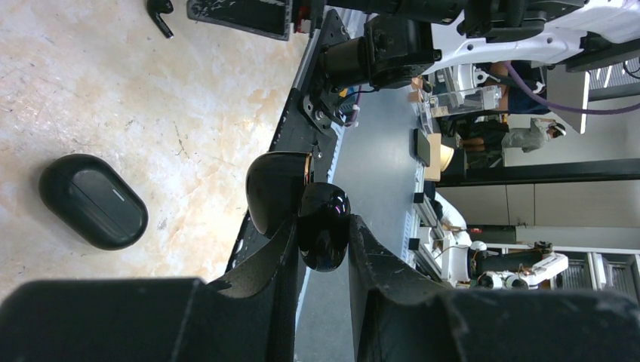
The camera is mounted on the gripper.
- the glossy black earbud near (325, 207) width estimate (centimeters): 2.1
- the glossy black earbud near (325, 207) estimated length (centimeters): 3.7
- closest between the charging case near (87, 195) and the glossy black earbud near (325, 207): glossy black earbud
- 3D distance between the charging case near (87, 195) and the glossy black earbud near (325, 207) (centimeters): 15.0
